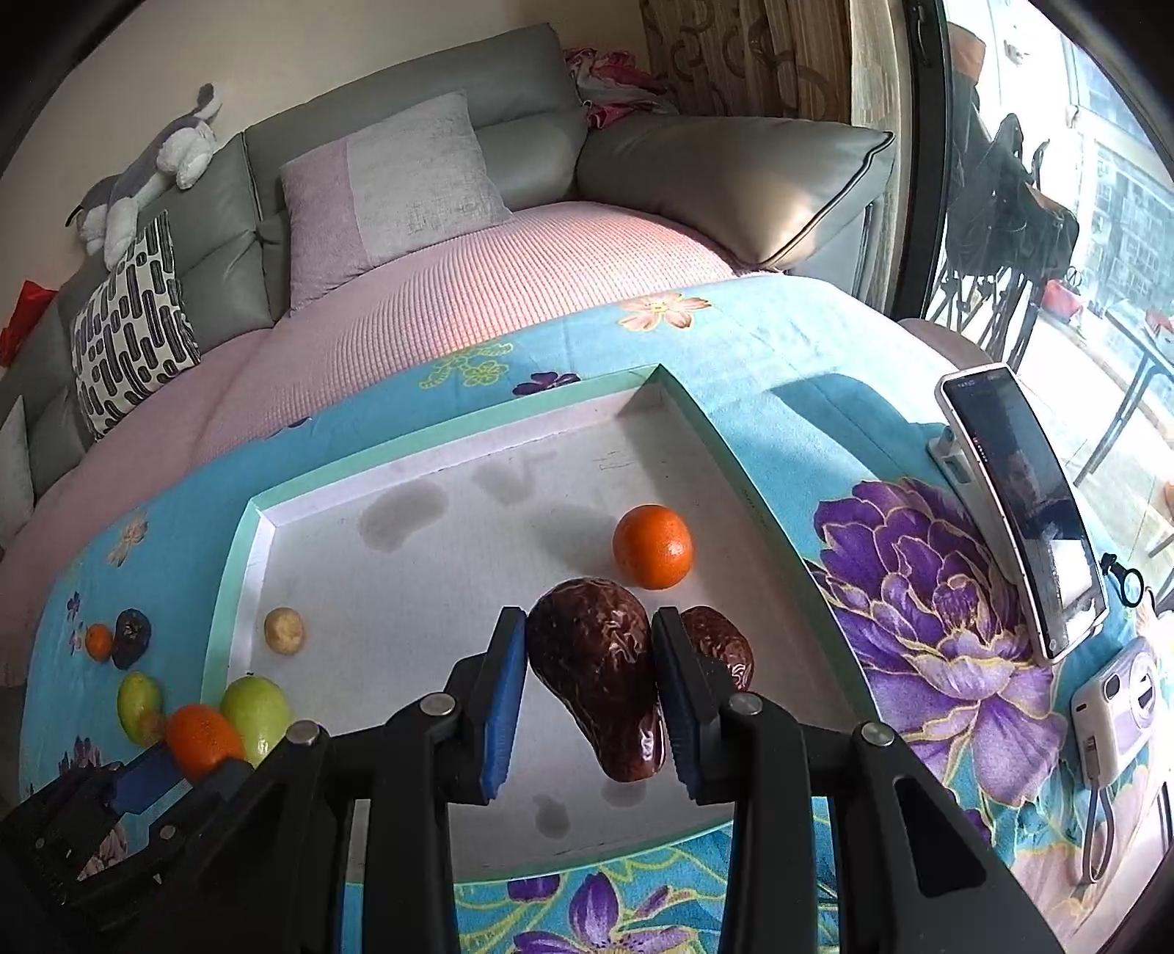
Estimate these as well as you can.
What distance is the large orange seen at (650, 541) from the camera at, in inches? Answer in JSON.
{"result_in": 6.9}
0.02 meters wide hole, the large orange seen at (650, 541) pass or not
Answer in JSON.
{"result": false}
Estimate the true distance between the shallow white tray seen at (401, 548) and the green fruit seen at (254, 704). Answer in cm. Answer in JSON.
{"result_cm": 11.8}
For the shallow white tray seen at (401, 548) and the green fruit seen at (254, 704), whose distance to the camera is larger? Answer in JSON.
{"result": "shallow white tray"}
